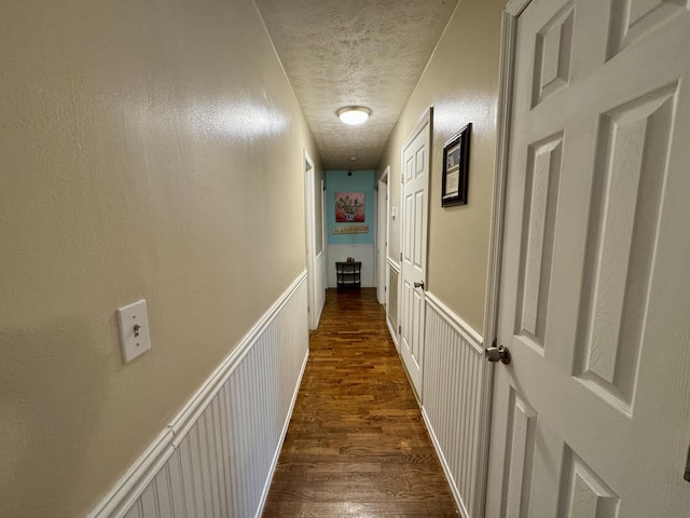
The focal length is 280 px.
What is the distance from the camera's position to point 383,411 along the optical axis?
2.03m

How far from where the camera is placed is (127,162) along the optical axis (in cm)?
56

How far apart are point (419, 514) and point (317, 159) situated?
12.3ft

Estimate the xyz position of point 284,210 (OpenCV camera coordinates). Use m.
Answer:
(-0.41, -0.32, 1.87)

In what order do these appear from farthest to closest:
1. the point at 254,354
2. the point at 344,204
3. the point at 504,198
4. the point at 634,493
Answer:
the point at 344,204 > the point at 254,354 > the point at 504,198 > the point at 634,493

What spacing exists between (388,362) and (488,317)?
1.89 m

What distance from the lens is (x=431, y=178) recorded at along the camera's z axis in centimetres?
178

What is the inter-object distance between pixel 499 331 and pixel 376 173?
453 cm

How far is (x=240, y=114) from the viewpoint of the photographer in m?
1.11

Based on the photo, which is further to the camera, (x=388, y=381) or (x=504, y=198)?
(x=388, y=381)

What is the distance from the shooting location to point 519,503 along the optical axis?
2.92 ft

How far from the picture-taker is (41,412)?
40 centimetres

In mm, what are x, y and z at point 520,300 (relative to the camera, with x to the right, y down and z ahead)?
(556, 132, 885)

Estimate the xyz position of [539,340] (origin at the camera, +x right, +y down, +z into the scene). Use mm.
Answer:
(562, 235, 806)

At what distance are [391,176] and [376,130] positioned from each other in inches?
22.1

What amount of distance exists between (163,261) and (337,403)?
1.87m

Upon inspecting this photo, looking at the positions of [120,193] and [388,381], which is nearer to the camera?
[120,193]

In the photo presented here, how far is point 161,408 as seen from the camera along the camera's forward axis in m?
0.65

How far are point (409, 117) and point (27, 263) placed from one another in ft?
8.31

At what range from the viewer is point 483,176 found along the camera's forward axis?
1128 millimetres

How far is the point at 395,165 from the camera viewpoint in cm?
314

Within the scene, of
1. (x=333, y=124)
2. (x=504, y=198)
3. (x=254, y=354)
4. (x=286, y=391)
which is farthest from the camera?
(x=333, y=124)
